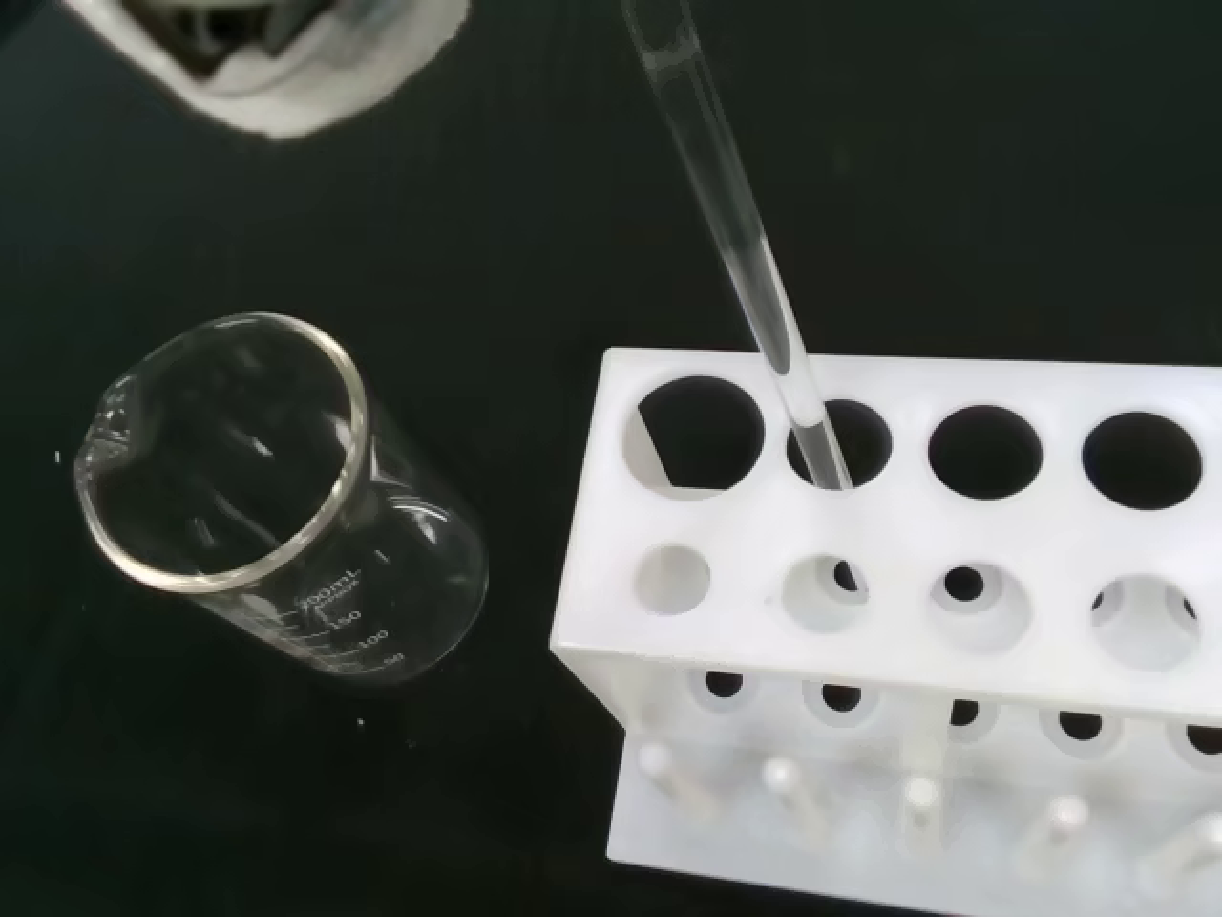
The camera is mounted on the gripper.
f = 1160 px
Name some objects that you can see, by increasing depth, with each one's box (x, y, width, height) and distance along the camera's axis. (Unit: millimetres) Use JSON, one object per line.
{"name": "white test tube rack", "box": [552, 350, 670, 567], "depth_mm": 207}
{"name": "clear glass beaker", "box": [74, 313, 413, 373], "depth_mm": 294}

